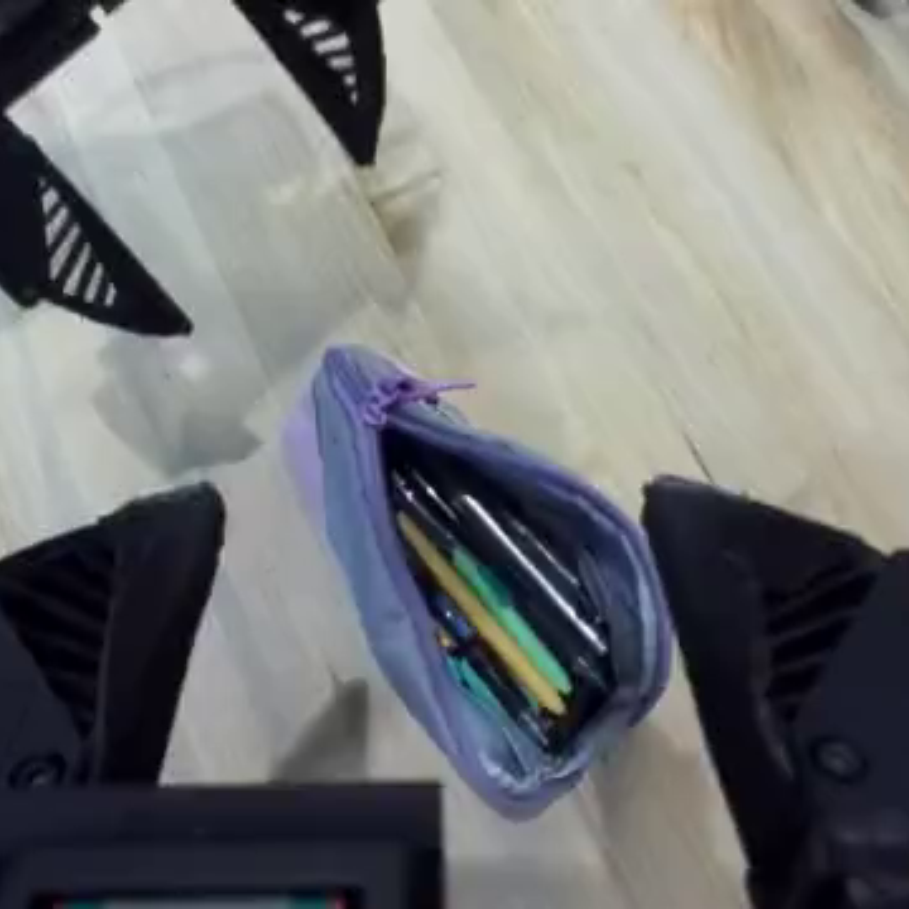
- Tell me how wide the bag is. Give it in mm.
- Around 101 millimetres.
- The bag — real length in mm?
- Around 203 millimetres.
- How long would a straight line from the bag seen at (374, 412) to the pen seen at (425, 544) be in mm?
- Around 73 millimetres.
